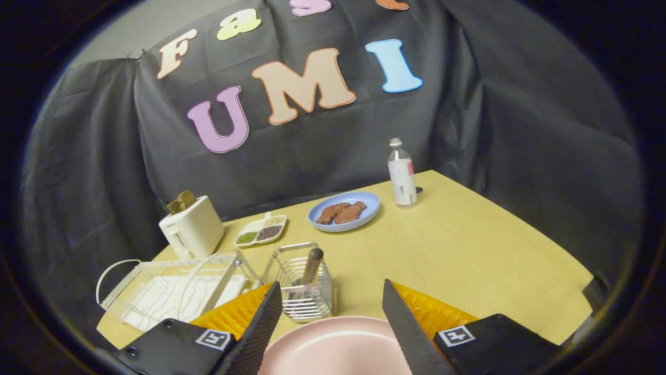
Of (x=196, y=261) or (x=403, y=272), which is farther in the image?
(x=196, y=261)

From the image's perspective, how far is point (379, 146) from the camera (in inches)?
32.89

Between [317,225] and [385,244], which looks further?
[317,225]

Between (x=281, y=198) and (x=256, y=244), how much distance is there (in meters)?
0.386

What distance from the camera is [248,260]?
49.1 cm

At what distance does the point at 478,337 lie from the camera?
0.048m

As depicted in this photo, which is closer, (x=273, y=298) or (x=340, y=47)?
(x=273, y=298)

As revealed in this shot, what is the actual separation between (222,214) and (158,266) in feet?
1.784

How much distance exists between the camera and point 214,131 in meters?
0.829

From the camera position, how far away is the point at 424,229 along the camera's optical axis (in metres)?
0.424

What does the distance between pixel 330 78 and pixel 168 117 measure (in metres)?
0.832

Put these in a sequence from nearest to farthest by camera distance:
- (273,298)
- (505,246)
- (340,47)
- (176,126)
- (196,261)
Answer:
1. (273,298)
2. (505,246)
3. (196,261)
4. (340,47)
5. (176,126)

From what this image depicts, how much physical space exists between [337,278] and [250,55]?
102.9 cm

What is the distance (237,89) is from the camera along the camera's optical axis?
77.6 cm

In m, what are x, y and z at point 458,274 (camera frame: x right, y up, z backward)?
(0.207, -0.158, -0.275)

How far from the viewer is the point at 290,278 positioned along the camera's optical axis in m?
0.327

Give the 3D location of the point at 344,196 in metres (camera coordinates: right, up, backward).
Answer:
(0.035, -0.034, -0.671)

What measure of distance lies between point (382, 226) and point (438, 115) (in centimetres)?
63.4

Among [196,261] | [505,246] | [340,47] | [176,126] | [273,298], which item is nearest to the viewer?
[273,298]

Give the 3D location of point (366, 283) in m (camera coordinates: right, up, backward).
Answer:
(0.057, -0.188, -0.326)

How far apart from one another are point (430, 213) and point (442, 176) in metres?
0.270

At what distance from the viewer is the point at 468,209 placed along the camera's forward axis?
437 millimetres

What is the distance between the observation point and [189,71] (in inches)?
28.53
